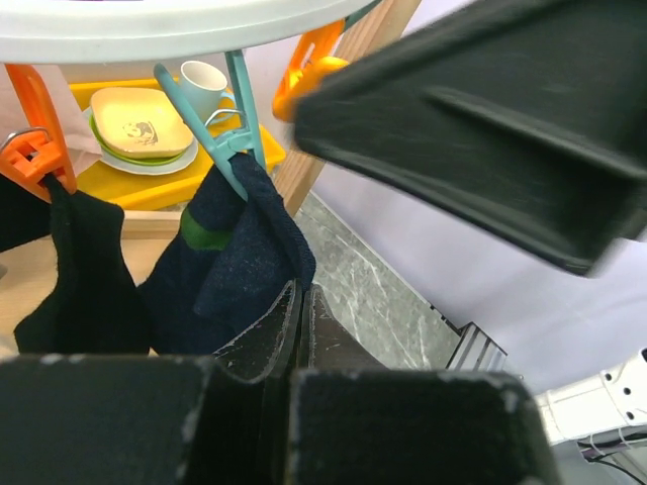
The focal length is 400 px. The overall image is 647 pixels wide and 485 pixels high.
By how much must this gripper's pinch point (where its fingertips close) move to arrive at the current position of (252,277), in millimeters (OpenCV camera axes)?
(-25, -4, 24)

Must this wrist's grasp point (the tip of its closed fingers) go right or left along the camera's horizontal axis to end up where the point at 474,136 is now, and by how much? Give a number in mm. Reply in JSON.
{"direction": "right", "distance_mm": 42}

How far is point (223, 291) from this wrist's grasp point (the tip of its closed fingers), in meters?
0.049

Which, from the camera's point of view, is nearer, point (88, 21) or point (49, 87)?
point (88, 21)

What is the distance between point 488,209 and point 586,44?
3.9cm

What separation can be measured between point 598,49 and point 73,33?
0.127m

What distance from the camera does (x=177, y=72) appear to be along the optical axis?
29.31 inches

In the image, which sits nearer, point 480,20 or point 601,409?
point 480,20

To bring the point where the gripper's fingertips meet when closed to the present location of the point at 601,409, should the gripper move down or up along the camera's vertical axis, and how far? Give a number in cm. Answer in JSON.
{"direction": "down", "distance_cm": 14.4}

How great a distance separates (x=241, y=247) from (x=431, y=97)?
0.106 metres

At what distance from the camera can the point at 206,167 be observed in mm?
704

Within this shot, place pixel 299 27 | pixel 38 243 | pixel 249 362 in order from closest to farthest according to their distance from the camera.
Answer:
1. pixel 249 362
2. pixel 299 27
3. pixel 38 243

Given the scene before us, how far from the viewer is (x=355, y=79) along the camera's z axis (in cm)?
9.1

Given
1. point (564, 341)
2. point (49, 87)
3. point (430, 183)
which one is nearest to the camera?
point (430, 183)

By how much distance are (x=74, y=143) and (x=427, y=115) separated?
43.5 cm

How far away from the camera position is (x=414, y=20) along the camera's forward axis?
615 millimetres

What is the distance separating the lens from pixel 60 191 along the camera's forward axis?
0.205m

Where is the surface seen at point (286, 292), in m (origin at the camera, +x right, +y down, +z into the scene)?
(-0.012, 0.016, 0.132)

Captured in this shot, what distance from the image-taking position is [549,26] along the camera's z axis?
3.19 inches

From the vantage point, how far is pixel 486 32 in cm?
8.2

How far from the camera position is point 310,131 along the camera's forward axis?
9.9 centimetres

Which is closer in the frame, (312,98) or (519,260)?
(312,98)

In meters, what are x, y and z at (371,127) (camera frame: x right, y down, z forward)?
(0.012, -0.028, 0.096)

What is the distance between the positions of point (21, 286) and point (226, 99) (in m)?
0.462

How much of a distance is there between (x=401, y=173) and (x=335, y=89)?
0.085ft

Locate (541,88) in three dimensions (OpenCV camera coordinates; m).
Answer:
(0.048, -0.034, 0.086)

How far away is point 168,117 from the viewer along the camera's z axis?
2.275 feet
